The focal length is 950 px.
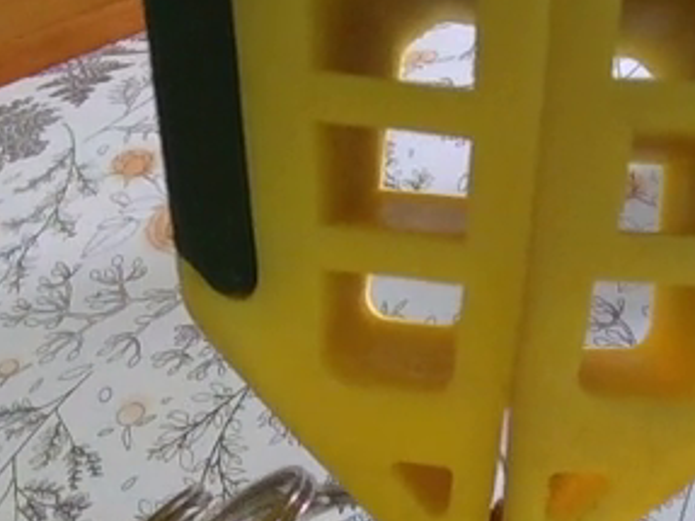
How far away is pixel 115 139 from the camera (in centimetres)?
43.5

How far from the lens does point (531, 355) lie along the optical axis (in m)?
0.07

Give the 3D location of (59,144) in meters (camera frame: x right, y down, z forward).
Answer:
(-0.126, -0.050, 0.441)

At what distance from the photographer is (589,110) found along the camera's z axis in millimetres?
61

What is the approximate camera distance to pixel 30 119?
46.2cm

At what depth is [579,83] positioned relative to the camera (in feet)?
0.20

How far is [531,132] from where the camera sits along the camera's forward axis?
6.2 centimetres

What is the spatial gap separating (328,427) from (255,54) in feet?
0.10

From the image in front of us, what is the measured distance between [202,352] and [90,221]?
0.10 m

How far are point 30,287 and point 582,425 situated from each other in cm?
32.5

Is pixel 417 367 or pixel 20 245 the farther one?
pixel 20 245

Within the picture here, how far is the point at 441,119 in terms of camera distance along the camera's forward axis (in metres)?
0.06

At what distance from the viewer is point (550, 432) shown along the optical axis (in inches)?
2.80

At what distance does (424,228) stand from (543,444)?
2.0cm

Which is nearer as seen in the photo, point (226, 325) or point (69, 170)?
point (226, 325)

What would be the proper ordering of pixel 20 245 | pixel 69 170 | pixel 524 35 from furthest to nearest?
pixel 69 170 → pixel 20 245 → pixel 524 35

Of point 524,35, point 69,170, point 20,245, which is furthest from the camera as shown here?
point 69,170

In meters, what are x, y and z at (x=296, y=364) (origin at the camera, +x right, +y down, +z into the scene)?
(-0.004, 0.008, 0.073)

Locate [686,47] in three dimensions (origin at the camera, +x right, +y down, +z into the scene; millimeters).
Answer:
(25, -16, 69)

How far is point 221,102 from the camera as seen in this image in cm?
6.6

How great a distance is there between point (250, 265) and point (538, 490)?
0.095 ft
